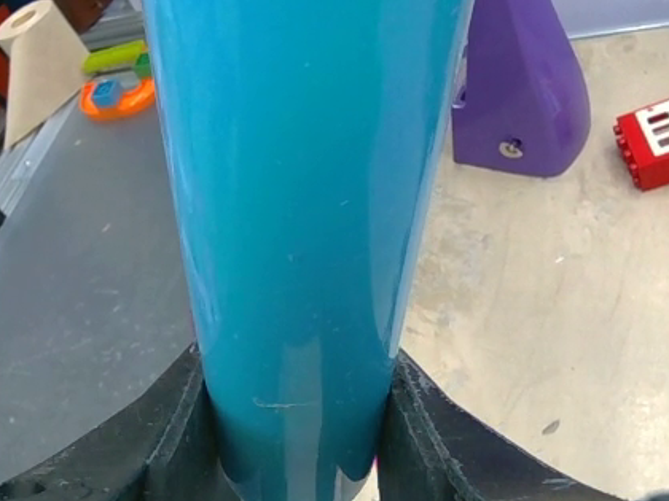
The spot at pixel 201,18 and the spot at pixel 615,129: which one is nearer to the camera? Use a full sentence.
Of the spot at pixel 201,18 and the spot at pixel 615,129, the camera is closer to the spot at pixel 201,18.
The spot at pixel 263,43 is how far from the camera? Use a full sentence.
From where the picture was taken, the spot at pixel 263,43 is about 6.7 cm away.
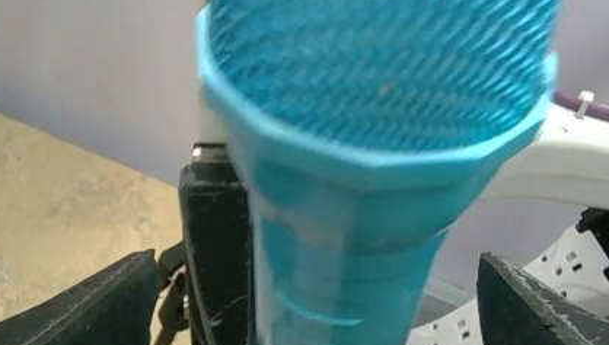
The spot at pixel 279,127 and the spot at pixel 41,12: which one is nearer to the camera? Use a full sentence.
Of the spot at pixel 279,127 and the spot at pixel 41,12, the camera is closer to the spot at pixel 279,127.
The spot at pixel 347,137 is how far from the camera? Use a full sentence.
From where the picture was taken, the spot at pixel 347,137 is about 7.6 cm away.
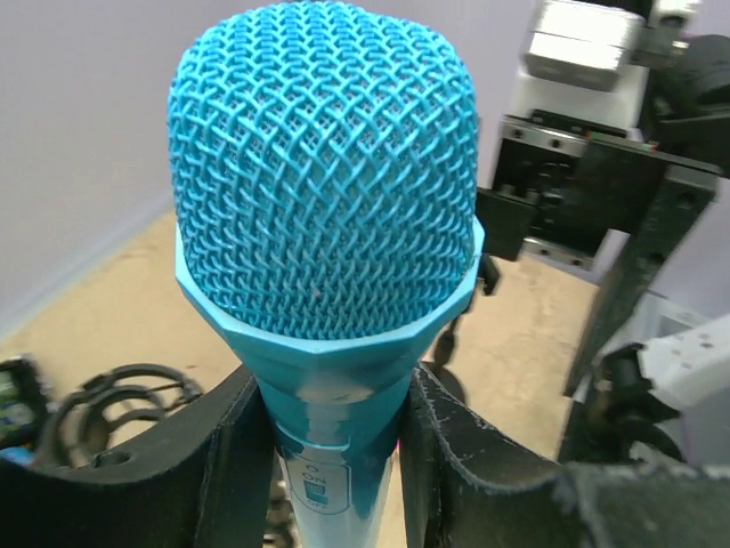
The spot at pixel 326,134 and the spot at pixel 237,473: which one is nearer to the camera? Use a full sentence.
Of the spot at pixel 326,134 and the spot at pixel 237,473, the camera is closer to the spot at pixel 326,134.
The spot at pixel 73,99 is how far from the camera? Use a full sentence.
From where the picture was taken, the spot at pixel 73,99 is about 64.1 cm away.
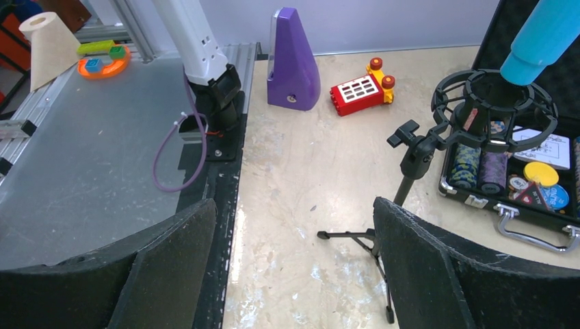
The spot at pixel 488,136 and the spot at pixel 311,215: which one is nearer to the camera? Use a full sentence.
Of the spot at pixel 488,136 and the spot at pixel 311,215, the camera is closer to the spot at pixel 488,136.
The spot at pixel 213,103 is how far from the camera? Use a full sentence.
From where the picture was taken, the spot at pixel 213,103 is about 54.9 cm away.
